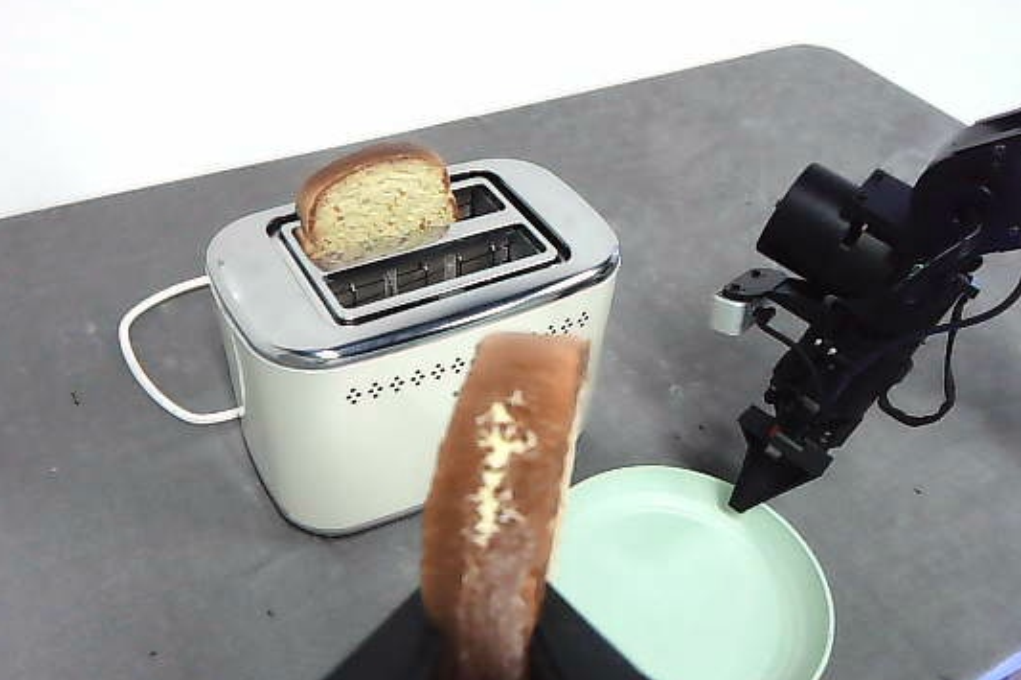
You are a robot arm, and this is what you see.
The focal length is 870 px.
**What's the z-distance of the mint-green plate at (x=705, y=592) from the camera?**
23 inches

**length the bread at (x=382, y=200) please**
4 inches

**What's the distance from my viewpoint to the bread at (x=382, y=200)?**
21 inches

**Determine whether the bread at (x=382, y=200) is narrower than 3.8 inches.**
Yes

